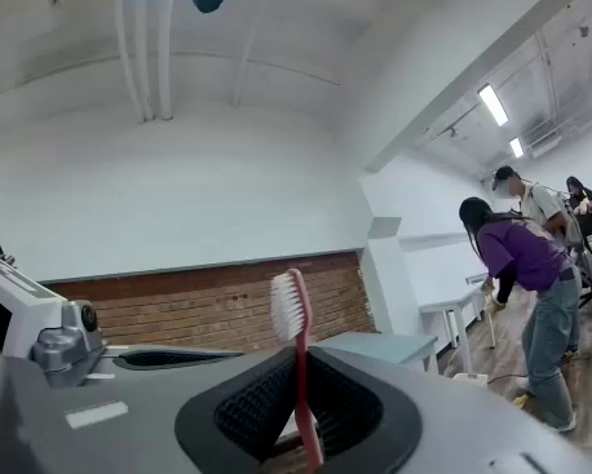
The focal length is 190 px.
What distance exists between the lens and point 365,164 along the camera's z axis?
1.731 m

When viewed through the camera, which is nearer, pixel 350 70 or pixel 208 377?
pixel 208 377

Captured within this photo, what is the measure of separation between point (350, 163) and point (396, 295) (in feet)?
4.220

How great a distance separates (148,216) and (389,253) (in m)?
1.926

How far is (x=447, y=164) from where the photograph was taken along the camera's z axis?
344.3cm

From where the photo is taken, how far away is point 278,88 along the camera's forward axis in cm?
177.1

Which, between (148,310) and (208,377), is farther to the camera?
(148,310)

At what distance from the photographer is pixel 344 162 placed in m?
1.899

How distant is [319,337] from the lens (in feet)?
4.408

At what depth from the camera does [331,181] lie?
1828mm

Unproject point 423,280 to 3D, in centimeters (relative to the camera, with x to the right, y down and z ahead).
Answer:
(147.1, 49.8, 197.0)

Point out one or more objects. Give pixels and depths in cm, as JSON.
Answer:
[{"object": "red toothbrush", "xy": [291, 309], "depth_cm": 9.9}]

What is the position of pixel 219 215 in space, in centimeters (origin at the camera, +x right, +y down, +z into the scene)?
(-53.1, -15.4, 130.8)

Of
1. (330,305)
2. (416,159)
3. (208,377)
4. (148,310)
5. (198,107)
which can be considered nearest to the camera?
(208,377)

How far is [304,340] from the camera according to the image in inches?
3.85

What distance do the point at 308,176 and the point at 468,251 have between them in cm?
310.8

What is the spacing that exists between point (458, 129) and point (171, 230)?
4078 mm

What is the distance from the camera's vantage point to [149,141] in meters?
1.316
